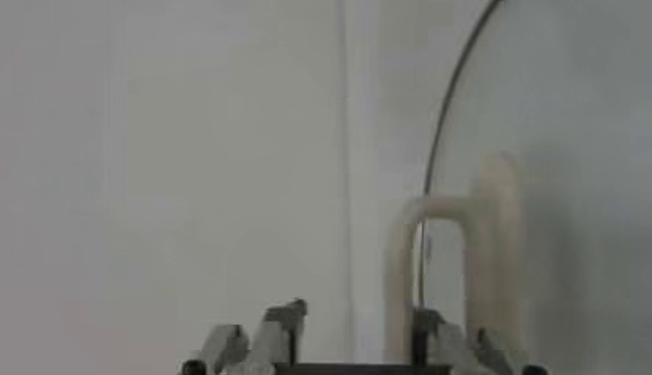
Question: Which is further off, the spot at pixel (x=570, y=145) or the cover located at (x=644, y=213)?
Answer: The spot at pixel (x=570, y=145).

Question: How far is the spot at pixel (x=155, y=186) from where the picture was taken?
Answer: Approx. 560 millimetres.

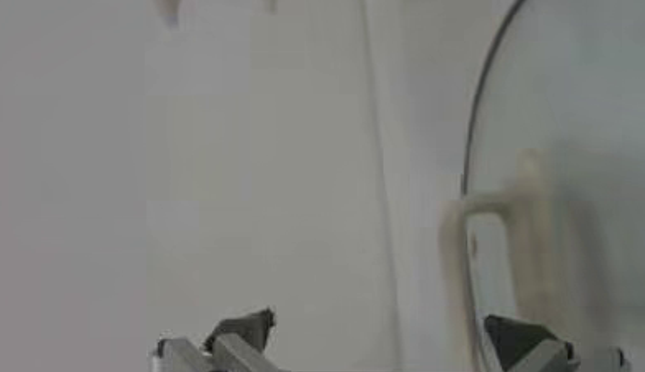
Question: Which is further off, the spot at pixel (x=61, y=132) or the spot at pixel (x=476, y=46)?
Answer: The spot at pixel (x=61, y=132).

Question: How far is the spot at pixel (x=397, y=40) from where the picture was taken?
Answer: Approx. 502 millimetres.

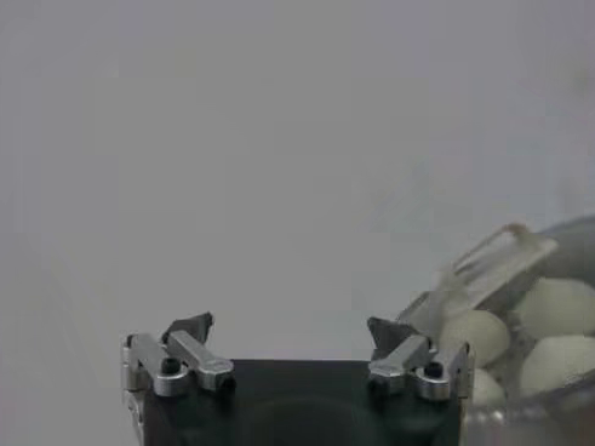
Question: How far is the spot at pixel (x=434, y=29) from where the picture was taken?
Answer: Approx. 644 millimetres.

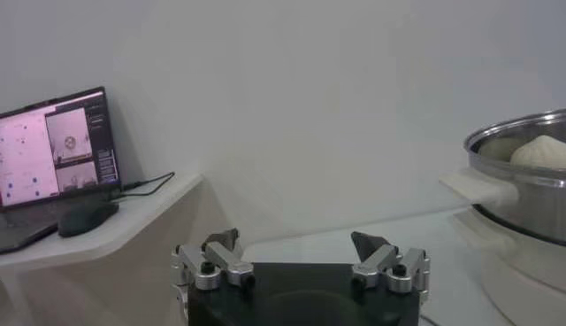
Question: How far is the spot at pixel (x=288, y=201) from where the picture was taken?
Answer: Approx. 716 millimetres.

